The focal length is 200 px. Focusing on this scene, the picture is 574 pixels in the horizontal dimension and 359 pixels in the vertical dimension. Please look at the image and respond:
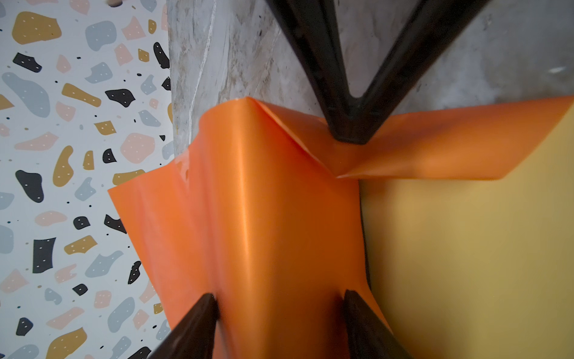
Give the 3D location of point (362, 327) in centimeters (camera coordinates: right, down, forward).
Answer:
(2.7, 5.0, 7.2)

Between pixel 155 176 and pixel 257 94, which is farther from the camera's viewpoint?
pixel 257 94

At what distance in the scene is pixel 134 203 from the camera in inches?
5.31

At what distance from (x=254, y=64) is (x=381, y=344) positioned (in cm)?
20.9

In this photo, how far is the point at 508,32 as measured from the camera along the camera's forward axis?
0.256 feet

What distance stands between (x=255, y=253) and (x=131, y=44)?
53.1 centimetres

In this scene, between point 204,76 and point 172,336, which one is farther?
point 204,76

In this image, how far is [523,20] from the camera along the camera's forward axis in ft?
0.248

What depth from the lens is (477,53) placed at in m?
0.084

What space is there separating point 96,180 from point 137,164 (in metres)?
0.068

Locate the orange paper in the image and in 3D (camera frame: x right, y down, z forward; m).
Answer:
(262,203), at (-0.008, 0.007, 0.065)

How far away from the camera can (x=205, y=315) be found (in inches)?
3.12

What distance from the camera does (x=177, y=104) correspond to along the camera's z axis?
14.62 inches

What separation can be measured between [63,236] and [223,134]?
0.462 m

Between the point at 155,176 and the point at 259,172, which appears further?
the point at 155,176

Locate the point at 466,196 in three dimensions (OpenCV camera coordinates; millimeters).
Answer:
(66, 6, 76)

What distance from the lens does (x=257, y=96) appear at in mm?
193

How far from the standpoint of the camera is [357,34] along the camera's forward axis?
0.120 metres
